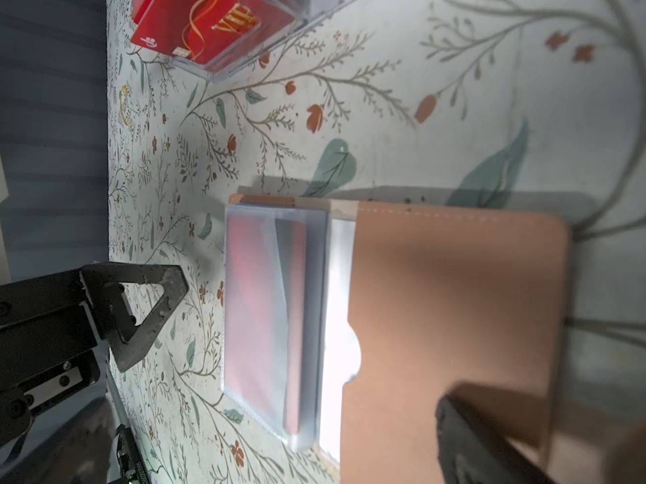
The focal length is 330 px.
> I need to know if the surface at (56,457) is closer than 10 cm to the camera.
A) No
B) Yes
B) Yes
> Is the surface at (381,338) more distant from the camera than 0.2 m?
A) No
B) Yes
A) No
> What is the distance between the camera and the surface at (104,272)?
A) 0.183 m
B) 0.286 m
A) 0.183 m
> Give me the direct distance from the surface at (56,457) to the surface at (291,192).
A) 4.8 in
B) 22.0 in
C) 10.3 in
A) 4.8 in
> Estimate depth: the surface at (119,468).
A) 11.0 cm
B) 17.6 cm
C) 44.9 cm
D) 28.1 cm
C) 44.9 cm
